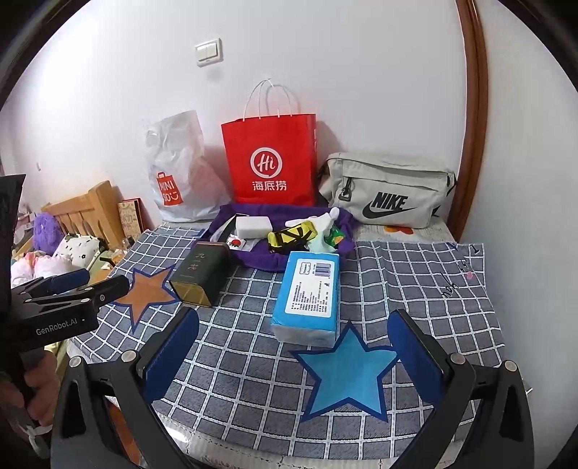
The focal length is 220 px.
How far from the surface at column 401, row 409 is the blue tissue pack near column 309, row 292? Round it. Reply in plain English.
Straight-line distance, the blue tissue pack near column 309, row 292 to the surface at column 401, row 409: 22 centimeters.
Guess how far the blue tissue pack near column 309, row 292 is from the lens. Round it. Answer in a sentence.
The estimated depth of the blue tissue pack near column 309, row 292 from the camera is 33 centimeters.
Find the depth of the surface at column 275, row 196. Round it. Answer in a sentence.
The photo places the surface at column 275, row 196 at a depth of 60 centimeters.
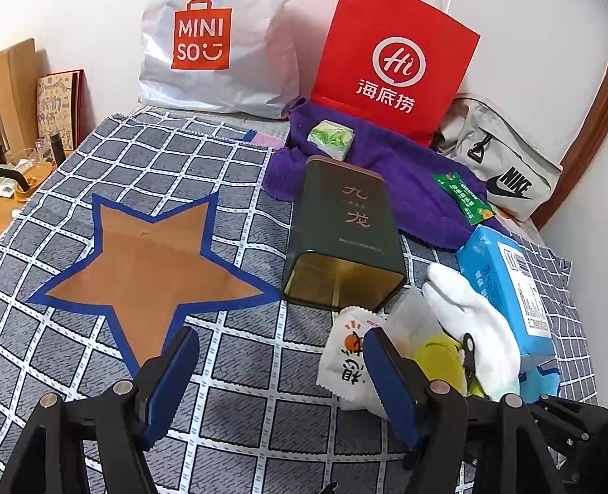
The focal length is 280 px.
How far from the Miniso bag near column 213, row 31 is the brown star near column 150, row 262? Round it. Reply in plain English.
Straight-line distance, the brown star near column 150, row 262 to the Miniso bag near column 213, row 31: 29 centimeters.
Guess how far the dark green tin near column 345, row 234 is from the lens. Round it. Answer in a sentence.
The estimated depth of the dark green tin near column 345, row 234 from the camera is 18 centimeters.
Find the depth of the brown star near column 150, row 262. Round it. Answer in a sentence.
The photo places the brown star near column 150, row 262 at a depth of 19 centimeters.
